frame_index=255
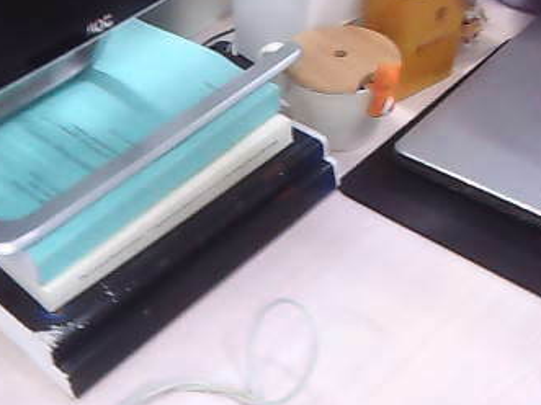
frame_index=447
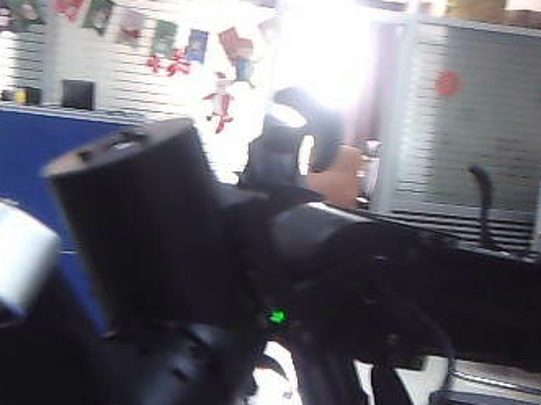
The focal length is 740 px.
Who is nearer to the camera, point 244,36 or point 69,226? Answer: Point 69,226.
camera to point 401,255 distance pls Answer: 11.7 inches.
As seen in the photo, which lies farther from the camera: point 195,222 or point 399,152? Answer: Point 399,152.
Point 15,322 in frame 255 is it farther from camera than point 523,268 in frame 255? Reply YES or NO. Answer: NO.
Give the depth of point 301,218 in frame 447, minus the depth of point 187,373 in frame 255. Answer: -7.6 inches.
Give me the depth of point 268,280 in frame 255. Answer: 22.7 inches.
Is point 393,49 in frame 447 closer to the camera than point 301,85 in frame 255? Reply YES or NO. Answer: NO.
